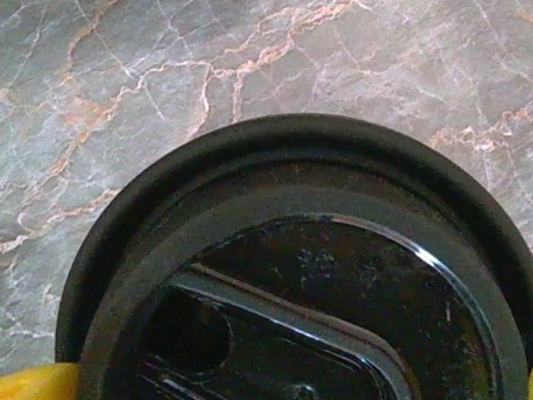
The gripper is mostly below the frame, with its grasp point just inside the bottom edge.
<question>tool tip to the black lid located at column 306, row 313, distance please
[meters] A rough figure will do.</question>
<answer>about 0.02 m</answer>
